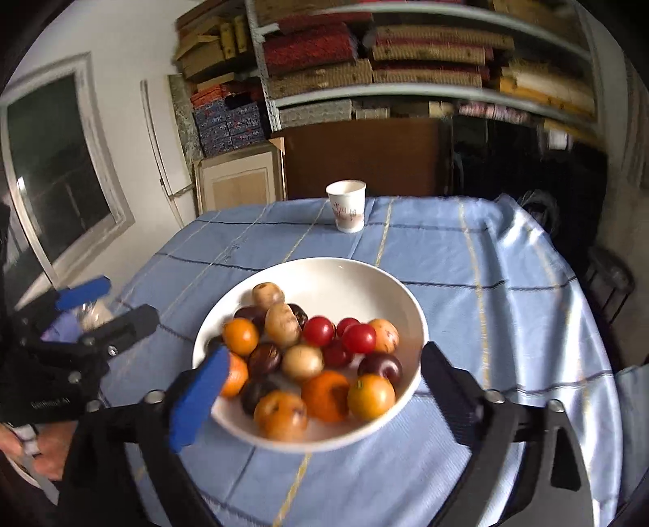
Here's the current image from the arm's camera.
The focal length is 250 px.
The camera depth at the white paper cup at (346, 205) is 43 centimetres.
In this image, the depth of the white bowl at (324, 271) is roughly 35 centimetres.
The camera's distance to the spot at pixel (449, 244) is greater than its distance to the spot at pixel (161, 397) by 33 centimetres.
